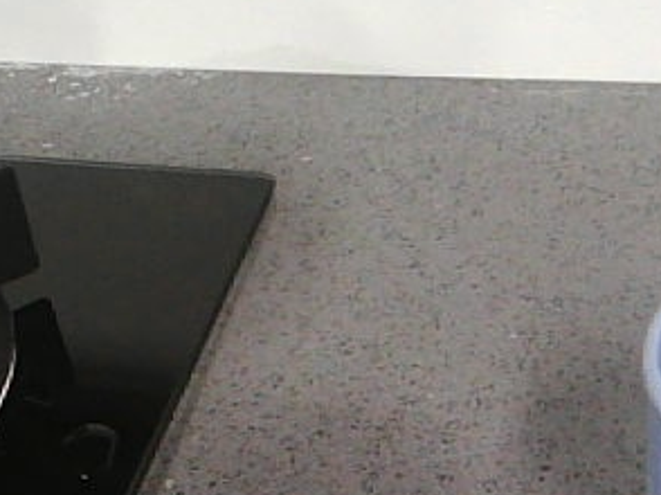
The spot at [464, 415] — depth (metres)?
0.383 m
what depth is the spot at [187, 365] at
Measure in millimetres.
399 mm
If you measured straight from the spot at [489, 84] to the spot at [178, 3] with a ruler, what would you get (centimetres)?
16.1 cm
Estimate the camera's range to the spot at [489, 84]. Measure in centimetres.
55.2 cm
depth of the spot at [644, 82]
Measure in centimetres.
54.3 cm
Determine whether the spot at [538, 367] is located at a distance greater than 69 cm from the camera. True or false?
false
